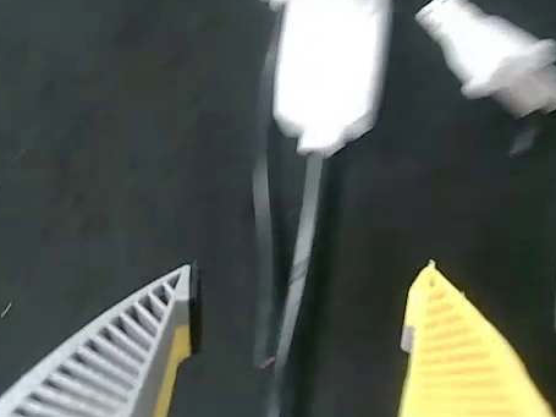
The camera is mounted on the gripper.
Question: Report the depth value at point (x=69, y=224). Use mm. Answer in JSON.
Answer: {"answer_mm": 208}

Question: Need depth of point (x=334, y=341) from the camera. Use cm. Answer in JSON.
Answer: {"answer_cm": 17.3}

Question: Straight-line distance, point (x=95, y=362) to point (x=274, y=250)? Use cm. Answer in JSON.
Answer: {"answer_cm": 9.8}

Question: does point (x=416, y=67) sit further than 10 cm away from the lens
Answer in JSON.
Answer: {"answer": true}

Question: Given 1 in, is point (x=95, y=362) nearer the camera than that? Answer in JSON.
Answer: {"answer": false}

